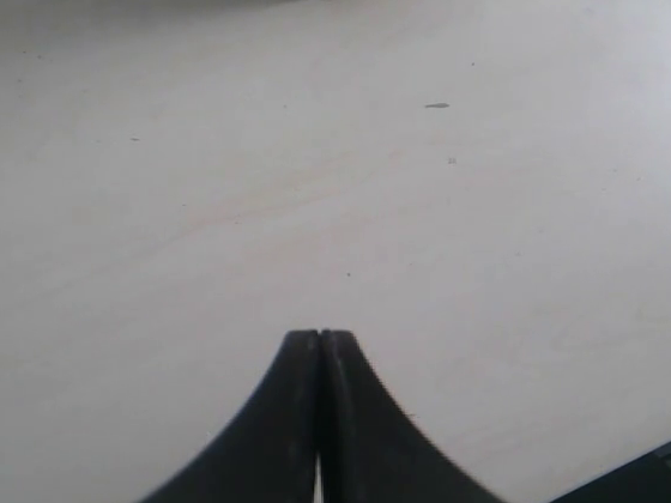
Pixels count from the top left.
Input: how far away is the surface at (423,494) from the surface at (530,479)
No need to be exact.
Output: Around 11 inches
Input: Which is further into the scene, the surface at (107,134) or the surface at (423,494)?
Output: The surface at (107,134)
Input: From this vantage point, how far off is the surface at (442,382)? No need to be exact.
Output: Around 12 inches
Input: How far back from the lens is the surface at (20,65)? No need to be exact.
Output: Around 11 inches
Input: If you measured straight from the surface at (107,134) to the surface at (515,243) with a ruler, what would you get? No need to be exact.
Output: Around 9 inches
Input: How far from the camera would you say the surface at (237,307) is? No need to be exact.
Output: Around 12 inches
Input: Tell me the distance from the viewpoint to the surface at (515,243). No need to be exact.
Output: Around 13 inches
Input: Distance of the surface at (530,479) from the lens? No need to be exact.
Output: Around 12 inches
